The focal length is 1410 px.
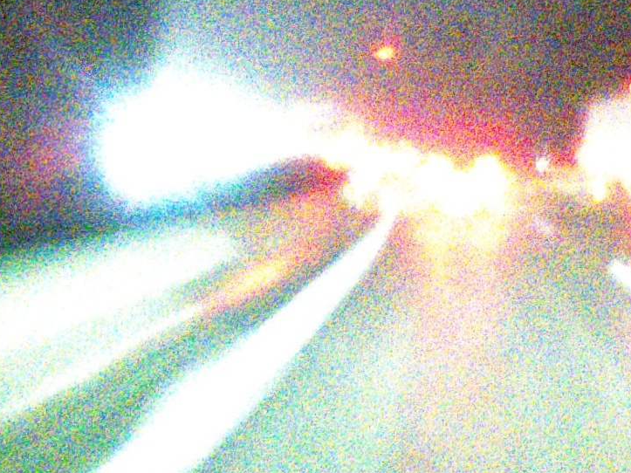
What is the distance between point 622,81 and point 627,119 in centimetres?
127

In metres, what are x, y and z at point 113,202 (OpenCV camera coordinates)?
(-1.92, -0.32, 14.10)

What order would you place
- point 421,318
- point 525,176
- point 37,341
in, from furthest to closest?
point 525,176 > point 421,318 > point 37,341

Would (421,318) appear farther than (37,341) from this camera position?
Yes

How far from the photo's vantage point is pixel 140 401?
30.4ft

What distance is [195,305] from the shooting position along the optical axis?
14389mm

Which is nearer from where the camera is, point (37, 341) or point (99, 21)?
point (37, 341)

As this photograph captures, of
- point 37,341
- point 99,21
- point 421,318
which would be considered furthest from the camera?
point 421,318

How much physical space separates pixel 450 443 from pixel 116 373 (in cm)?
422

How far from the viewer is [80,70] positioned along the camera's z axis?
12.7m

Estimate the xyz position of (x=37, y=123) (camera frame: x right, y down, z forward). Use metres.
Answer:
(-2.18, -0.87, 11.63)

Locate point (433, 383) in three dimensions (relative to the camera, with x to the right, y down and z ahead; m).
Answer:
(0.83, 0.99, 9.94)

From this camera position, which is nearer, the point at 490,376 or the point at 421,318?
the point at 490,376

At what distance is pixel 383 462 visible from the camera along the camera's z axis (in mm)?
7262

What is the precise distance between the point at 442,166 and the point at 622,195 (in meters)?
16.8

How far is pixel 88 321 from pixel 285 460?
396 centimetres

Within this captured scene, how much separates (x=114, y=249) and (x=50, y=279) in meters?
1.82

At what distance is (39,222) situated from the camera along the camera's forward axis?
1196cm

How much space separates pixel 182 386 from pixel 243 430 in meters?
1.80

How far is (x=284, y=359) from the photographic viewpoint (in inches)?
444

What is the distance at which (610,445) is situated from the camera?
7463 mm

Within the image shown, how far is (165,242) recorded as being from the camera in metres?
13.7

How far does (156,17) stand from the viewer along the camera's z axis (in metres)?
15.1
